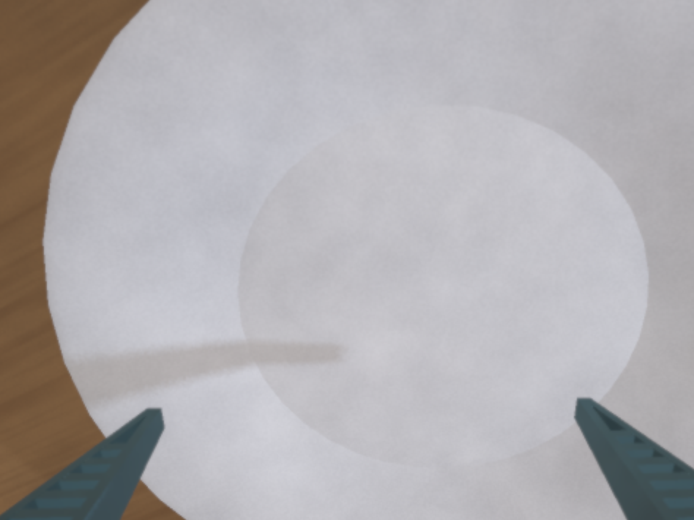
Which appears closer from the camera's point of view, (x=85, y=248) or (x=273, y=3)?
(x=273, y=3)

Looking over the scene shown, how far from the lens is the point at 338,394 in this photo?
0.611 feet

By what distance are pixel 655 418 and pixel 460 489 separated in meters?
0.070

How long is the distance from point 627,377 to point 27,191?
19.1 cm

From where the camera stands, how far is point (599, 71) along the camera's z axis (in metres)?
0.133

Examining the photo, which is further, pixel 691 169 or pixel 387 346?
pixel 387 346

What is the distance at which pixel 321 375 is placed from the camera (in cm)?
18.4

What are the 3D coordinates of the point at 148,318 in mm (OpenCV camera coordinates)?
(-58, 17, 170)

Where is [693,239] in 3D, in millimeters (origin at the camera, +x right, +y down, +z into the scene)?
(95, -6, 148)

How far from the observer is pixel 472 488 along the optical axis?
193 millimetres

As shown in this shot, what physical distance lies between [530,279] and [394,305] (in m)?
0.041

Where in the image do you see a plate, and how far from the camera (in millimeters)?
(453, 238), 160 millimeters

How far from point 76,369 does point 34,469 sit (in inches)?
3.12

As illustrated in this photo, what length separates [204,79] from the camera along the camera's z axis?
0.138 m

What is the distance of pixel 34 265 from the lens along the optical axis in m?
0.183

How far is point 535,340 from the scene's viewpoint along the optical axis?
0.170 m

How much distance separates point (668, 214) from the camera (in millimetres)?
148
